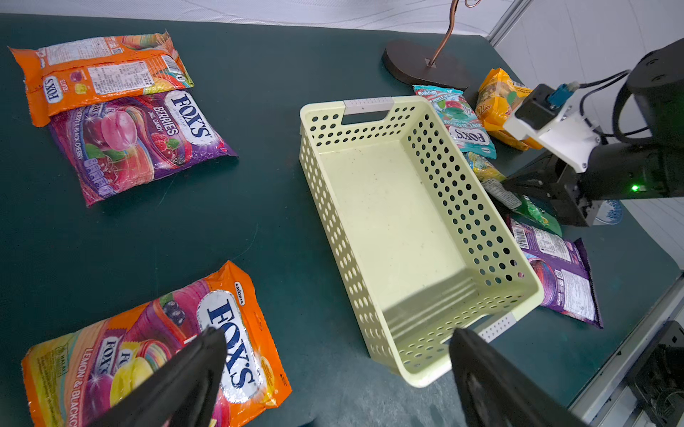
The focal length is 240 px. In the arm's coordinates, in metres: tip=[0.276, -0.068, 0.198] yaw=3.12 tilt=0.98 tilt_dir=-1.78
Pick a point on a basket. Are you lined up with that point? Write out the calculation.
Basket: at (462, 192)
Going straight down, the gripper lands at: (289, 342)
Gap right in the picture ≈ 0.227 m
Gap up in the picture ≈ 0.182 m
Picture right, in the arm's axes = (cos(yaw), sin(yaw)) = (cos(3.12), sin(3.12)) = (-1.000, 0.022)
Picture up, in the arm's axes = (-sin(yaw), cos(yaw)) = (-0.022, -1.000)
Move = gap right * picture right + gap up * picture up = 0.227 * (-1.000, 0.022) + 0.182 * (-0.022, -1.000) = (-0.231, -0.177) m
Target = tip + move = (0.276, -0.068) + (-0.231, -0.177) = (0.045, -0.245) m
Length of the move = sqrt((-0.231)^2 + (-0.177)^2) = 0.291 m
Lined up (within 0.02 m)? 0.291 >= 0.02, so no
